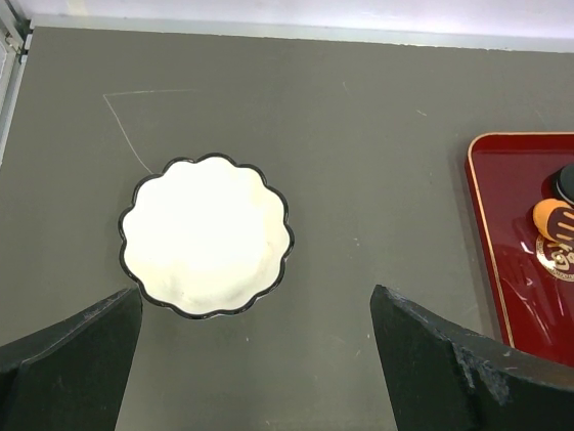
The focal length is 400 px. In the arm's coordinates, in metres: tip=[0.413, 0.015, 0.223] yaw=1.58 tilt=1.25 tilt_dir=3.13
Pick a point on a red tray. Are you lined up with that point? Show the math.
Red tray: at (511, 168)
Spot straight below the gripper: (246, 357)
Offset right in the image: about 0.267 m
Offset up in the image: about 0.185 m
Image right, in the arm's axes = (cos(yaw), sin(yaw)) = (cos(1.58), sin(1.58)) = (-0.009, 1.000)
Image up, in the arm's axes = (-sin(yaw), cos(yaw)) = (-1.000, -0.009)
Move = offset right * image right + offset up * image up = 0.267 * (-0.009, 1.000) + 0.185 * (-1.000, -0.009) = (-0.187, 0.265) m
New position = tip + move = (0.413, 0.015) + (-0.187, 0.265) = (0.226, 0.280) m
Length of the move = sqrt((-0.187)^2 + 0.265^2) = 0.324 m
Lined up (within 0.02 m)? 0.324 >= 0.02, so no
